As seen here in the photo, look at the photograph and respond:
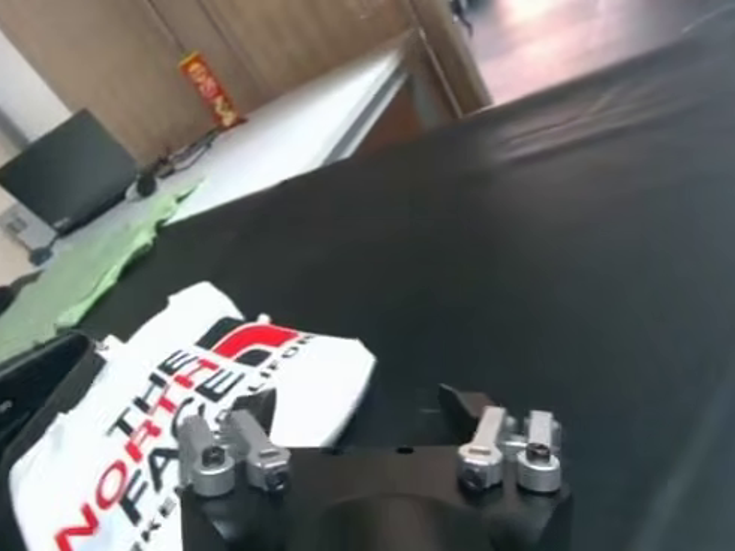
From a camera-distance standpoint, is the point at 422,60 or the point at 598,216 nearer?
the point at 598,216

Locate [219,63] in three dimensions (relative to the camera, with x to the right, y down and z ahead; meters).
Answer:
(-0.446, -0.633, 1.459)

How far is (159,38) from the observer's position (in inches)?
58.04

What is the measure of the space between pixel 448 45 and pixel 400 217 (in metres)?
0.653

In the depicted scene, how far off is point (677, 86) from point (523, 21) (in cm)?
356.9

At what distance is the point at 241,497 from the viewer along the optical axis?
138 millimetres

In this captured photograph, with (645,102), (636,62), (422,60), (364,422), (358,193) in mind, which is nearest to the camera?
(364,422)

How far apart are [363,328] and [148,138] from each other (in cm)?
168.6

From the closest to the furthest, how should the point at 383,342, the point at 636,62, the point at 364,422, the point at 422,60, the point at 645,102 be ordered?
the point at 364,422 → the point at 383,342 → the point at 645,102 → the point at 636,62 → the point at 422,60

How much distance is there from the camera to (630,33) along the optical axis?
245.8 cm

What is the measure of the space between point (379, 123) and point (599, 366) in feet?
2.586

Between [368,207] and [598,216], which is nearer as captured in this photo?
[598,216]

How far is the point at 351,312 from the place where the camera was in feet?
1.243

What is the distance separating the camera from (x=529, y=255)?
32.2 centimetres

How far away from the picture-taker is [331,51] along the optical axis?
4.400 ft

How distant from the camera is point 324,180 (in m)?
0.629

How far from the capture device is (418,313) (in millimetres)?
337

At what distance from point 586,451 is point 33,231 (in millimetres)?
3067

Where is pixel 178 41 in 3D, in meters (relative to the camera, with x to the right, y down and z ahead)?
(-0.571, -0.706, 1.461)

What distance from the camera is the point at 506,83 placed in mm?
2826

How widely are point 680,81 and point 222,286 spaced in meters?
0.456

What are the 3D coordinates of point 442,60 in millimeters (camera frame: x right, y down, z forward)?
(152, -444, 1039)

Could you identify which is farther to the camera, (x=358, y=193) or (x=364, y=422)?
(x=358, y=193)
